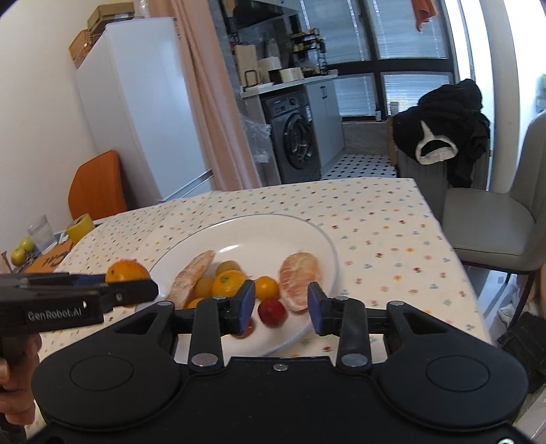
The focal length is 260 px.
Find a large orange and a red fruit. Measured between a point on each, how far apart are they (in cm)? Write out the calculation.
Large orange: at (127, 272), depth ≈ 17.2 cm
Red fruit: at (271, 311), depth ≈ 20.5 cm
Offset across the image ≈ 11.8 cm
Depth offset = 20.5 − 17.2 = 3.3 cm
Total distance = √(offset across the image² + depth offset²) = √(11.8² + 3.3²) = 12.3 cm
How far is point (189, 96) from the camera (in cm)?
105.4
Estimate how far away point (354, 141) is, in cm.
257.8
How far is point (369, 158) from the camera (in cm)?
247.3
